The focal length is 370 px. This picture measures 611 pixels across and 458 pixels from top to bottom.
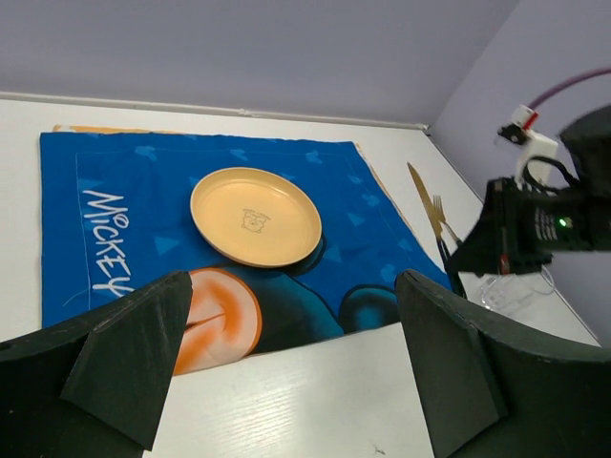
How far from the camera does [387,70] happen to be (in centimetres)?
83.5

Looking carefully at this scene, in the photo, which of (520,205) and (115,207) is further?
(115,207)

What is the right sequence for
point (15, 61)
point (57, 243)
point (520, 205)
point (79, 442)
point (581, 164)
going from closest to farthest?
1. point (79, 442)
2. point (581, 164)
3. point (520, 205)
4. point (57, 243)
5. point (15, 61)

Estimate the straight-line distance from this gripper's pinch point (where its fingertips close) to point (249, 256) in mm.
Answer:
383

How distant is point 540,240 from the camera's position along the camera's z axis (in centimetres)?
34.7

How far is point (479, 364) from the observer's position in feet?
0.26

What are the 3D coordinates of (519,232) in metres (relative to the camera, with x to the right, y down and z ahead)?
(0.205, -0.002, 0.359)

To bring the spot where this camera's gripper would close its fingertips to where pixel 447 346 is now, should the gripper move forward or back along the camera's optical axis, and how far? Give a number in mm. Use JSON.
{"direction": "back", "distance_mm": 50}

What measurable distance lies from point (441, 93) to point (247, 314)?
790 millimetres

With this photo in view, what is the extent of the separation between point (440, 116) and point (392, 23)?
0.35m

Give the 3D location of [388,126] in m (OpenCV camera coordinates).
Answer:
(0.204, -0.276, 0.953)

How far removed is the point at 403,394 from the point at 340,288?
164 millimetres

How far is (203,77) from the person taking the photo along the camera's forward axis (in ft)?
2.28

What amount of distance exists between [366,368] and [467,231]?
417 mm

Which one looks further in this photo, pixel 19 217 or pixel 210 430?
pixel 19 217

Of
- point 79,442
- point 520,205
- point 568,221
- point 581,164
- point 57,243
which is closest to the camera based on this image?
point 79,442

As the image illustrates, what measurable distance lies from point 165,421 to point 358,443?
0.21 metres

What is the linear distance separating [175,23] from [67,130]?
0.794 ft

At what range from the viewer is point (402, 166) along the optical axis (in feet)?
2.76

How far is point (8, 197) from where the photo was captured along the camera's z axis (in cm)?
46.1

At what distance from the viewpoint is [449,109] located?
38.96 inches

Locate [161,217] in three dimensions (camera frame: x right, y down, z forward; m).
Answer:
(-0.203, -0.024, 0.517)

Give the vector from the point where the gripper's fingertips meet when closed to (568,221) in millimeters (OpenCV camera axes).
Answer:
(235, -27, 176)

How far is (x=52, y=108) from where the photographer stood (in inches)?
23.05

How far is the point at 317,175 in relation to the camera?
70.5cm

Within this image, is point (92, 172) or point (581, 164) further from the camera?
point (92, 172)

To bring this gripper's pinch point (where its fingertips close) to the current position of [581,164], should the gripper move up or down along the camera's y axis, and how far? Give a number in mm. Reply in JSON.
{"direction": "up", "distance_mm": 71}
